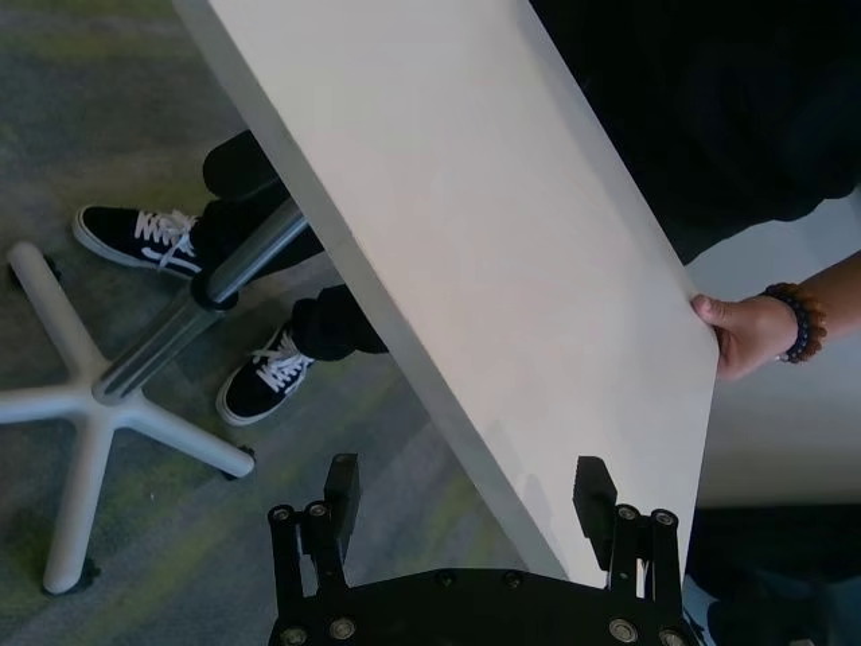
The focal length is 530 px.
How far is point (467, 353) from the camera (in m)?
0.20
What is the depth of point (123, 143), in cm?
103.4
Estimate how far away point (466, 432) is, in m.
0.19
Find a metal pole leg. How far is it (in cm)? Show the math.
Pixel: (67, 555)
Edges: (58, 593), (98, 419)
Apparent size = √((98 − 58)² + (593 − 419)²) = 179 px
Real size ≈ 22.4 cm
Depth = focal length × real size / apparent size = 530 × 22.4 / 179 = 66.3 cm
